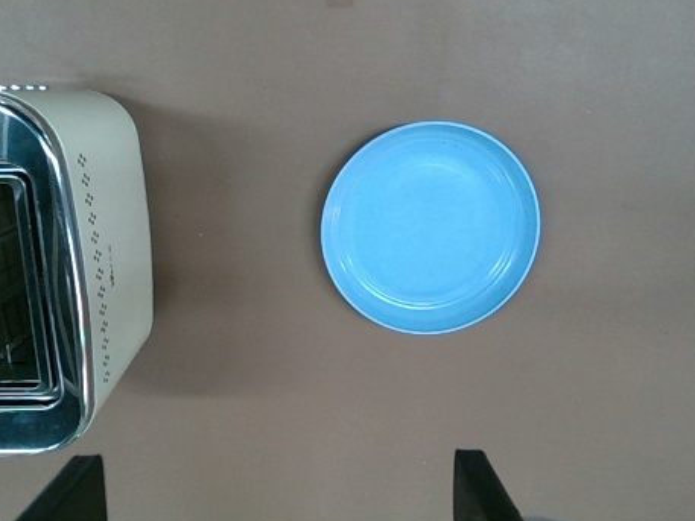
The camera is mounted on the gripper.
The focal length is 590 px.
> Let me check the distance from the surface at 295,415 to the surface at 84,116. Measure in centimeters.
35.5 centimeters or so.
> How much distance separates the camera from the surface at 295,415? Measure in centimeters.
I'd estimate 60.7 centimeters.
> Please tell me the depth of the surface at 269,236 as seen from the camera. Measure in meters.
The camera is 0.551 meters from the surface at 269,236.
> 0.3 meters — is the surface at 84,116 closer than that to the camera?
No.
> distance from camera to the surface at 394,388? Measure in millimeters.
I'd estimate 604 millimeters.
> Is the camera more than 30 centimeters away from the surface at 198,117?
Yes.
